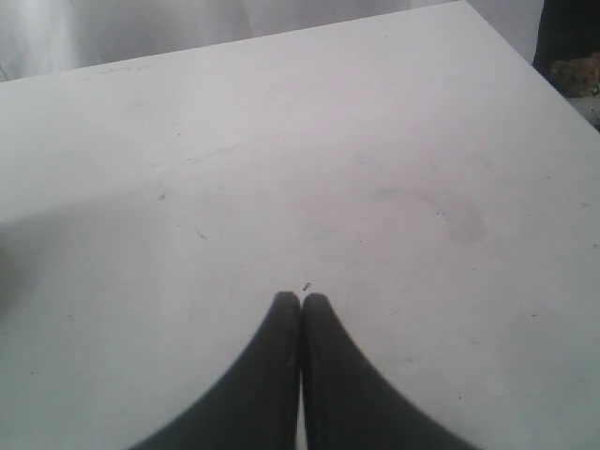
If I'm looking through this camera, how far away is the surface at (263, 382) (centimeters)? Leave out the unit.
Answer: 7.6
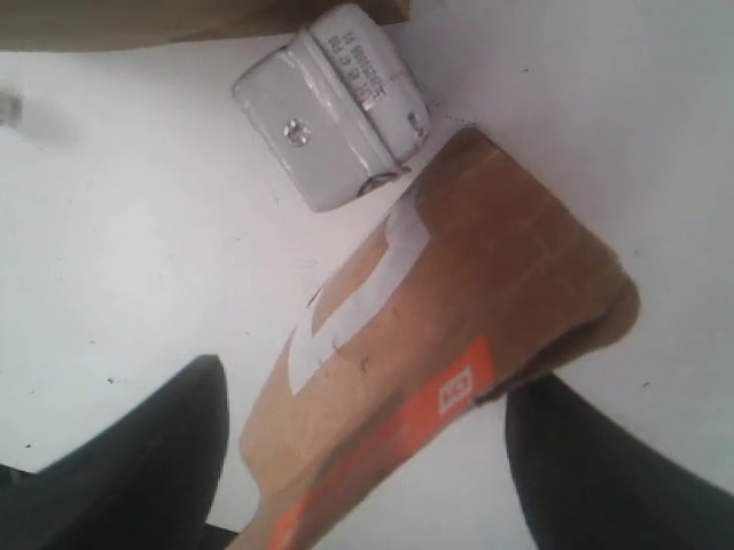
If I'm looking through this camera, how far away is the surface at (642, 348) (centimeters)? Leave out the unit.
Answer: 27.5
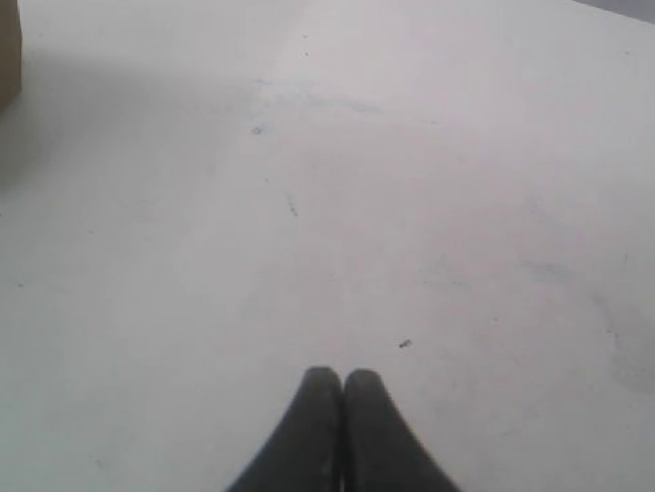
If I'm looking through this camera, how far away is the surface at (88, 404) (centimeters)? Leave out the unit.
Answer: 28.0
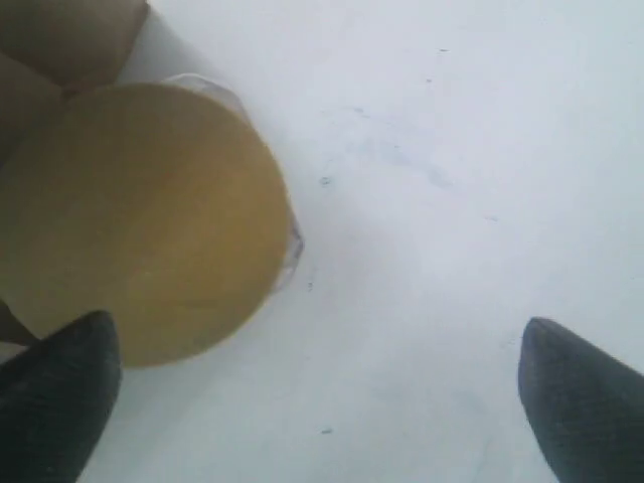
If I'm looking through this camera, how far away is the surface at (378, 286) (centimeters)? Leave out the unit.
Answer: 34.1
